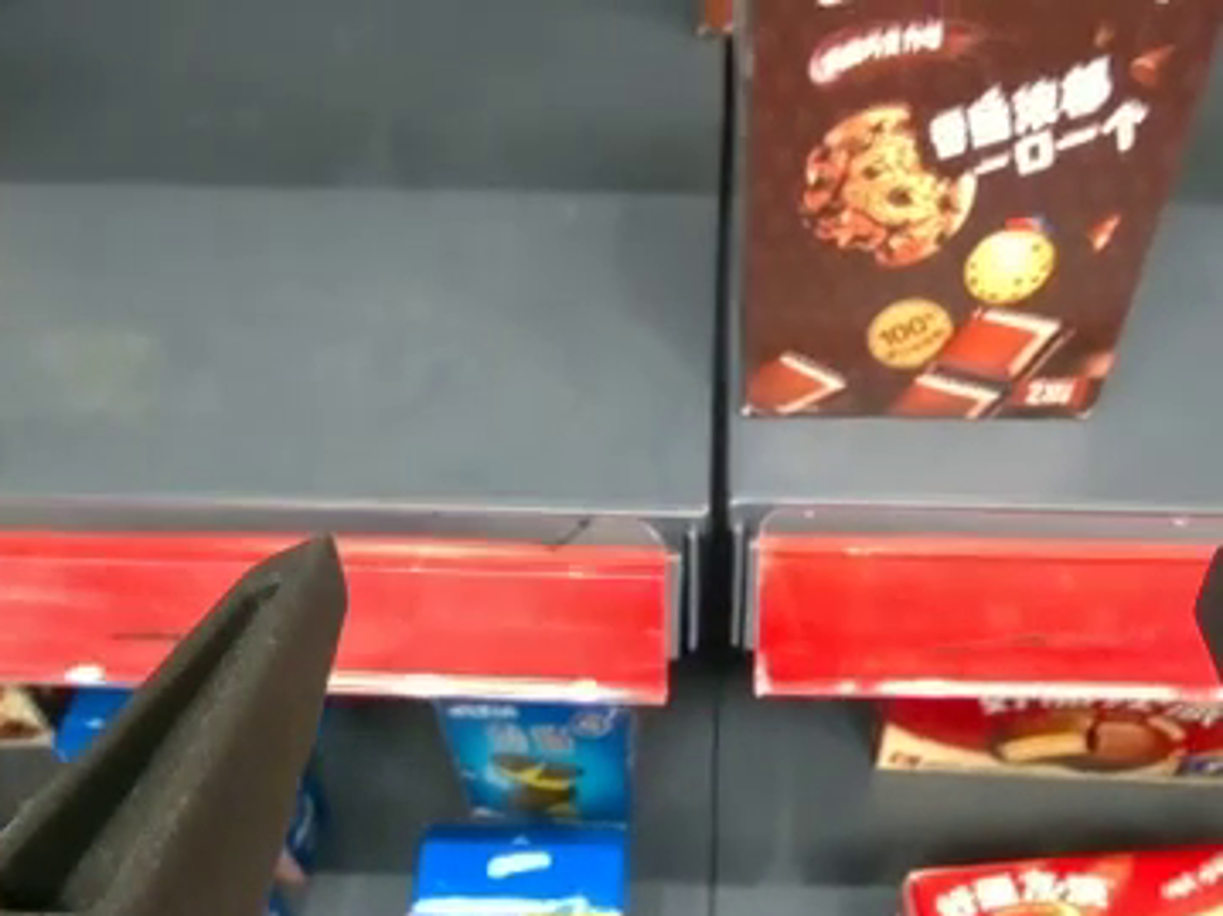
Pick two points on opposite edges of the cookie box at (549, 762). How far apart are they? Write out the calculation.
True size ~ 9.8 cm
Edge pixels: (458, 762), (628, 762)
Apparent size = 628 - 458 = 170 px
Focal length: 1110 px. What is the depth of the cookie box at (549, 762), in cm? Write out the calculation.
Distance = focal length * true size / apparent size = 1110 * 9.8 / 170 = 64.0 cm
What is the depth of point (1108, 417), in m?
0.306
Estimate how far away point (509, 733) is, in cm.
61.9
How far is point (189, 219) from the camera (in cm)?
35.1
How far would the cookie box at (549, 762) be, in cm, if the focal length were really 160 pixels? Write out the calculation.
Distance = focal length * true size / apparent size = 160 * 9.8 / 170 = 9.2 cm
